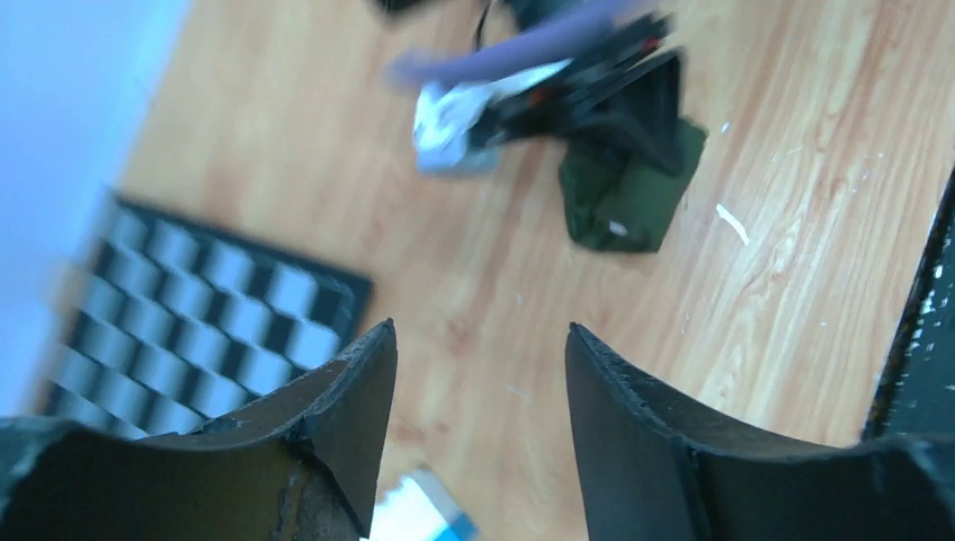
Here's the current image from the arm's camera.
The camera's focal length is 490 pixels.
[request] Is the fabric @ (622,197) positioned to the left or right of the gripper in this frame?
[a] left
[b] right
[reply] [b] right
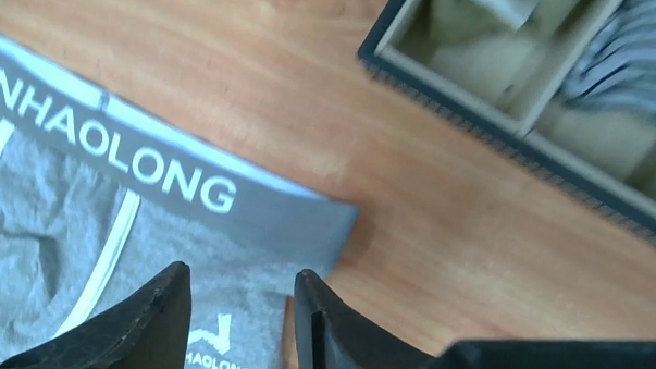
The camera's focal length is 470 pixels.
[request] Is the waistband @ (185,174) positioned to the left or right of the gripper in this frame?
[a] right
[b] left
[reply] [b] left
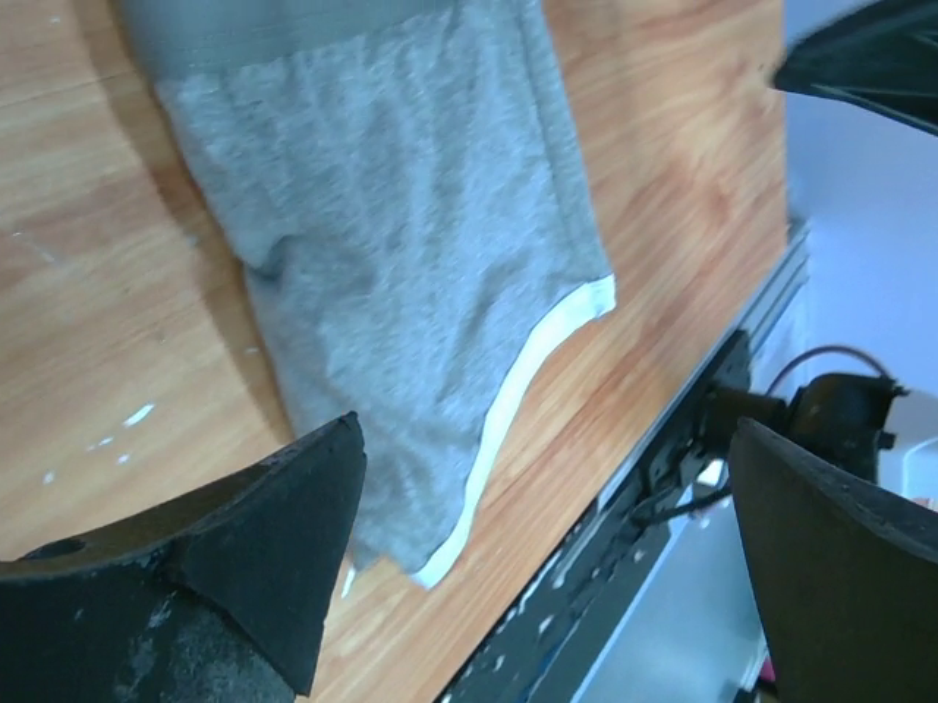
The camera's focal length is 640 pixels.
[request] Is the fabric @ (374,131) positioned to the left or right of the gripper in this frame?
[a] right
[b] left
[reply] [b] left
